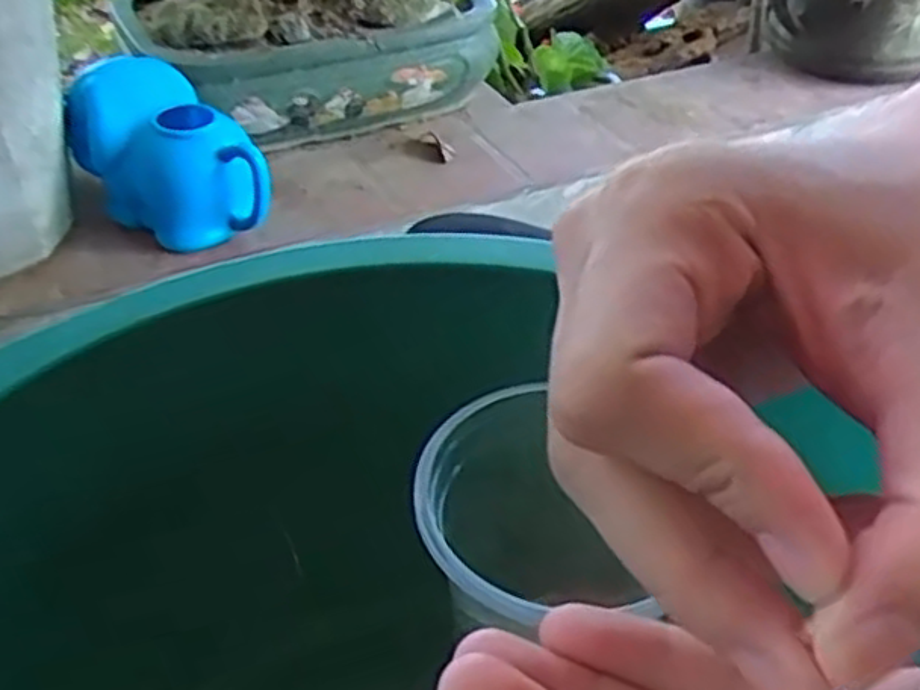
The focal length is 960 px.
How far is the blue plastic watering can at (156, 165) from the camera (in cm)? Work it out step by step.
Endpoints: (82, 71), (256, 227)
True span ≈ 19.3 cm
Span in the image = √((256 - 82)² + (227 - 71)²) = 234 px
Depth = focal length · true span / span in the image = 960 · 19.3 / 234 = 79.2 cm
